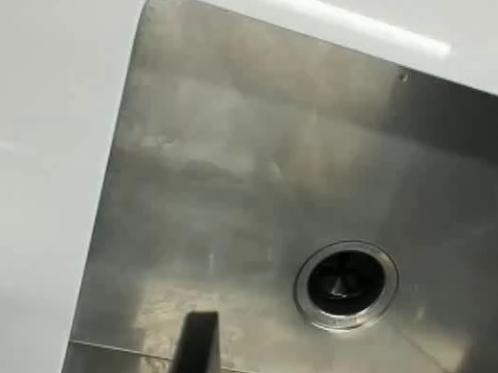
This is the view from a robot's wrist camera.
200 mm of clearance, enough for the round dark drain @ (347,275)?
yes
